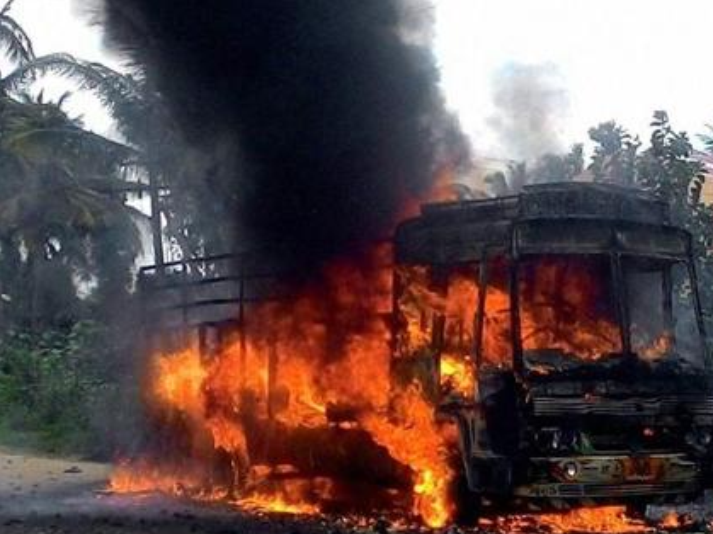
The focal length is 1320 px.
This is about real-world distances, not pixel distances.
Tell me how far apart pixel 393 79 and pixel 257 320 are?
301 cm

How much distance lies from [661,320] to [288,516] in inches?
148

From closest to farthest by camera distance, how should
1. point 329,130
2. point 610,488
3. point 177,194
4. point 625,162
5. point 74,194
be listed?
point 610,488 → point 329,130 → point 625,162 → point 177,194 → point 74,194

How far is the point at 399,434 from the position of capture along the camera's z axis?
36.6 ft

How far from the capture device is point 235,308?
1343 cm

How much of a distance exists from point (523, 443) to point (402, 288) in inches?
86.6

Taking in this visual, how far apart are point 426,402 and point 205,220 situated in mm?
10143

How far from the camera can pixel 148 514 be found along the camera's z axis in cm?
1221

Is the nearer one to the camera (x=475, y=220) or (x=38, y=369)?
(x=475, y=220)

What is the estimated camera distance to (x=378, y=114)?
13.7m

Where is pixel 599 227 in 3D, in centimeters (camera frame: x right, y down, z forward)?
(196, -32, 1054)

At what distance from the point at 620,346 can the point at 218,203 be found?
24.3ft

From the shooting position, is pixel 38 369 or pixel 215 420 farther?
pixel 38 369

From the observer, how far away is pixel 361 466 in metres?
11.5

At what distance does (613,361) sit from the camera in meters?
10.2

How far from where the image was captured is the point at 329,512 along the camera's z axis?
11939 millimetres

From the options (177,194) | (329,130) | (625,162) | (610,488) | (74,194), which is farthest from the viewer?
(74,194)

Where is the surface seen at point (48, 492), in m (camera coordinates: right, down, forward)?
(-3.44, 2.52, 14.88)

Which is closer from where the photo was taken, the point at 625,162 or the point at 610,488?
the point at 610,488

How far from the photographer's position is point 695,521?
11.2 metres

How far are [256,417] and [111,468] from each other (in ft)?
18.3

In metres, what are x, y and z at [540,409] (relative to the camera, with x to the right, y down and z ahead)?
(1.36, 1.05, 9.72)

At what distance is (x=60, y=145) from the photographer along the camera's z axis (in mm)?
29039
